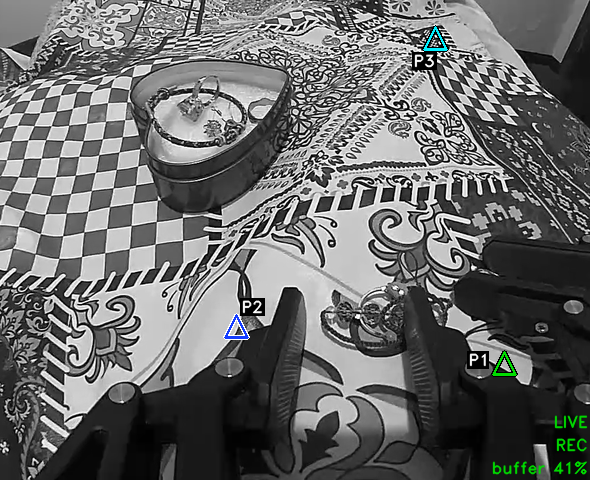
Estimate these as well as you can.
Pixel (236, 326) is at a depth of one hundred twenty-four millimetres.
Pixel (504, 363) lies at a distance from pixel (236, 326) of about ninety-four millimetres.
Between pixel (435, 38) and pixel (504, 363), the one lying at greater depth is pixel (435, 38).
